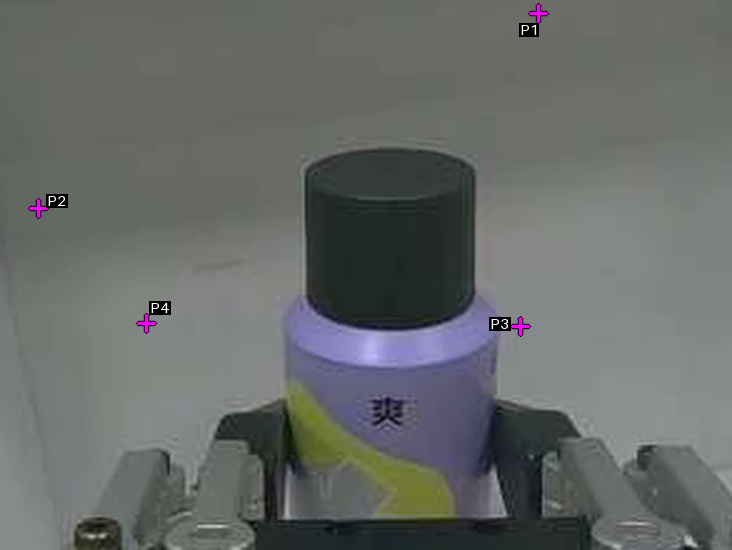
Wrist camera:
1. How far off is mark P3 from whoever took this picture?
Somewhere near 34.4 centimetres.
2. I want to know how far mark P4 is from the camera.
Close to 31.7 centimetres.
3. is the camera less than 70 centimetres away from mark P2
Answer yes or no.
Yes.
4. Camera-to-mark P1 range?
Roughly 31.8 centimetres.
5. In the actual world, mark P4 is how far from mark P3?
That's roughly 12.7 centimetres.
